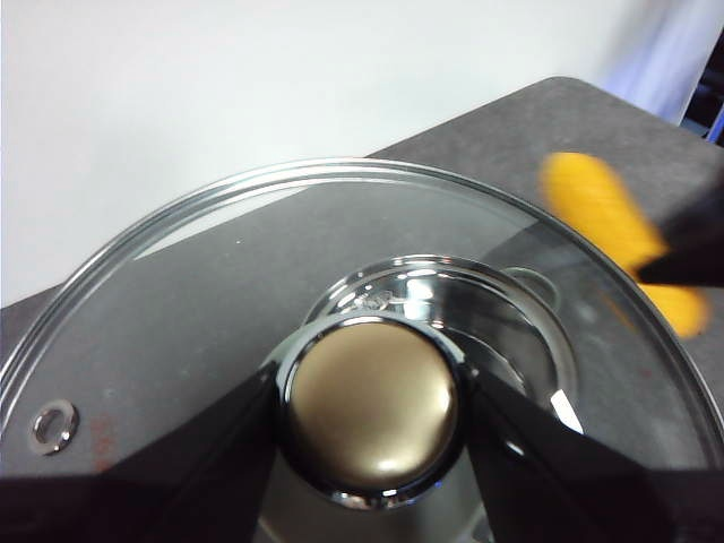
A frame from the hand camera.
### I want the depth gap: how far behind pixel [233, 184] is pixel [643, 166]?
(A) 60.9 cm (B) 95.9 cm
(A) 60.9 cm

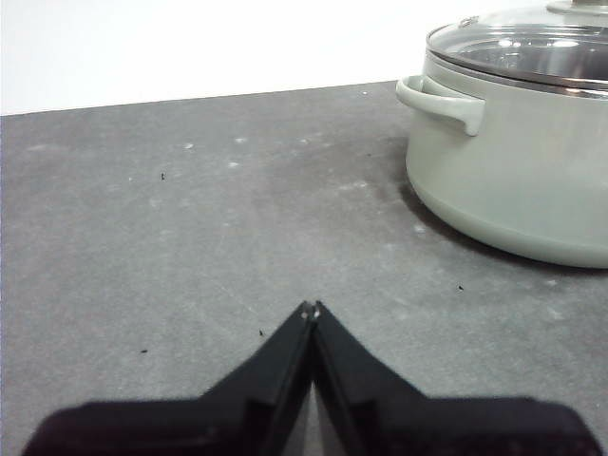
### I want the depth gap: how far behind the pot at pixel [518, 161] is pixel [23, 250]?
(A) 7.5 cm (B) 2.7 cm (C) 4.5 cm (D) 12.6 cm
(A) 7.5 cm

